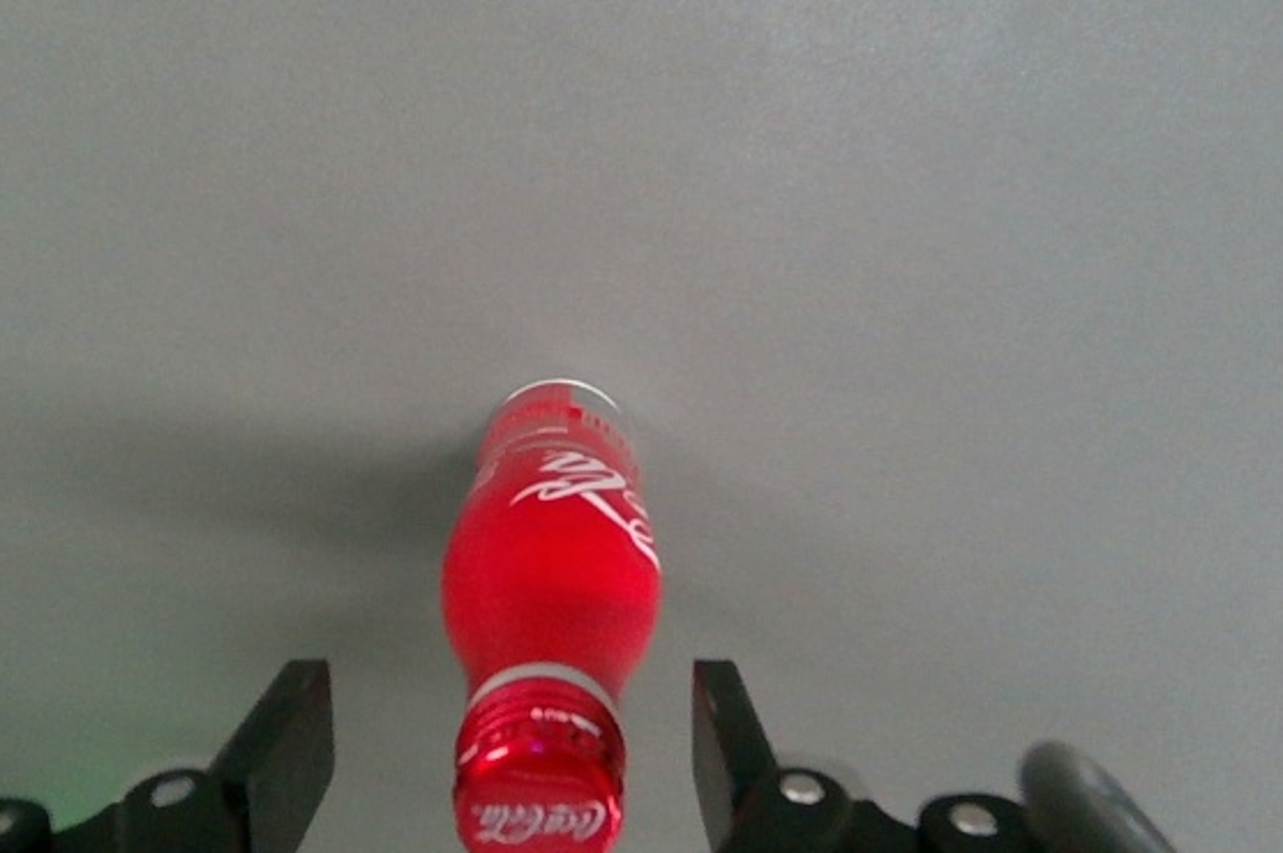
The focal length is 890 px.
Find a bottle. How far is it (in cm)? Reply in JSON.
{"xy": [552, 556], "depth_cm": 18.5}
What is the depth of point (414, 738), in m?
0.35
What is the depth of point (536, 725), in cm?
13.5
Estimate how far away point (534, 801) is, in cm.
13.0
